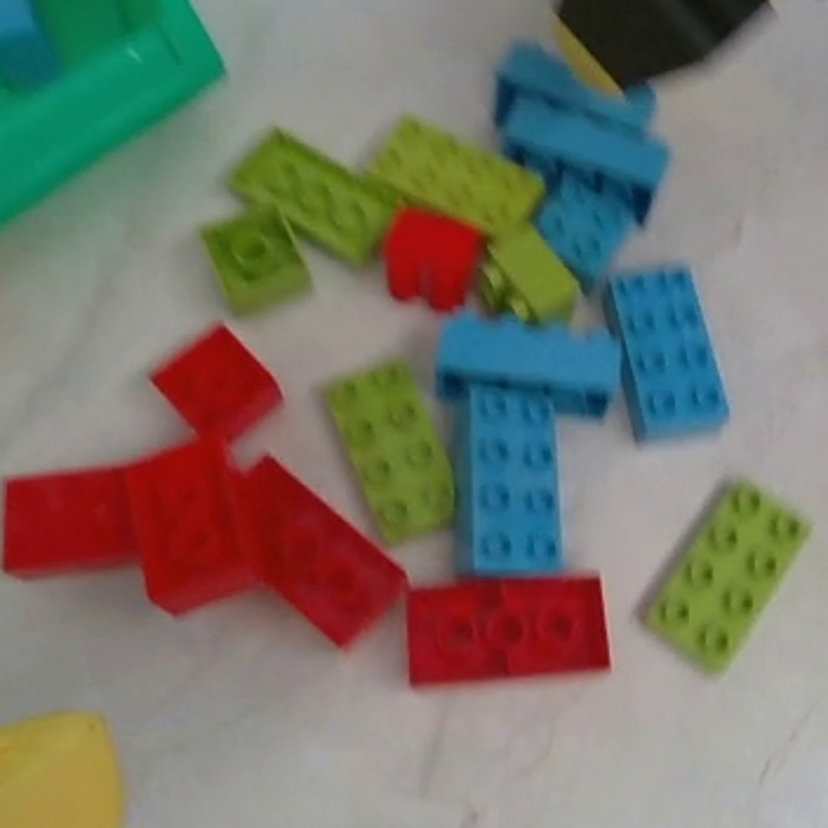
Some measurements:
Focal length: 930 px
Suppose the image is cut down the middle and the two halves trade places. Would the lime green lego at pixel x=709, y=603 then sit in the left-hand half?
yes

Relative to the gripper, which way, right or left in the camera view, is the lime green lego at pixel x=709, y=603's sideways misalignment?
right

